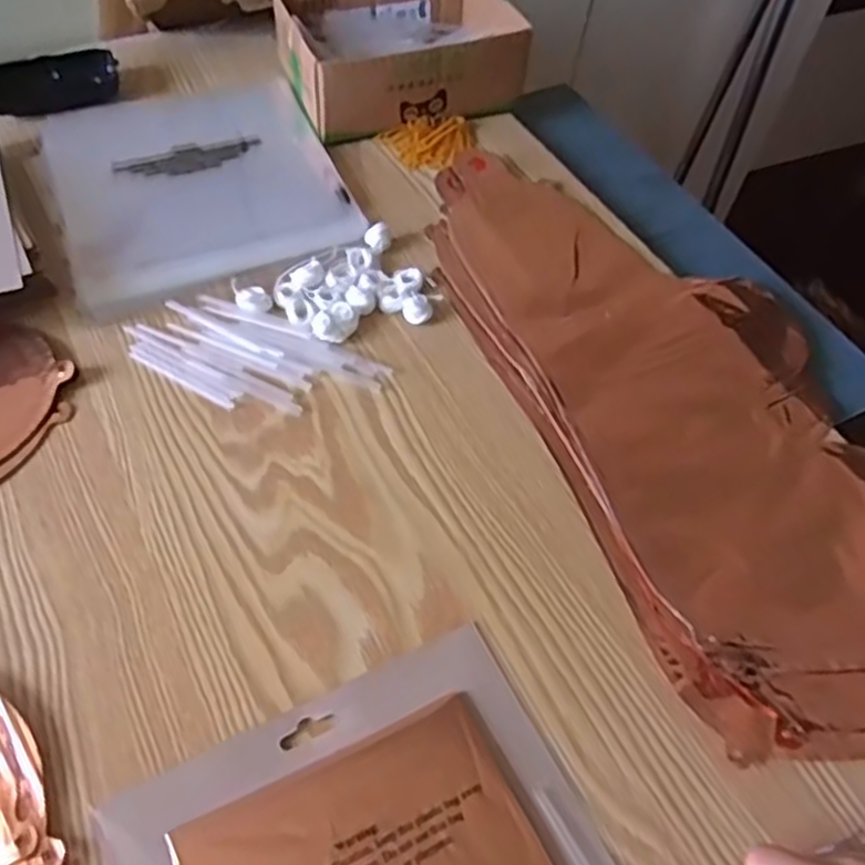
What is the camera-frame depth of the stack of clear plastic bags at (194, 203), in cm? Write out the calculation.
Opposite edges: (64, 246), (343, 178)
Real size parallel to the image plane ~ 21.9 cm
Apparent size = sqrt((343 - 64)**2 + (246 - 178)**2) = 287 px
Focal length ~ 800 px
Depth = focal length * real size / apparent size = 800 * 21.9 / 287 = 61.0 cm
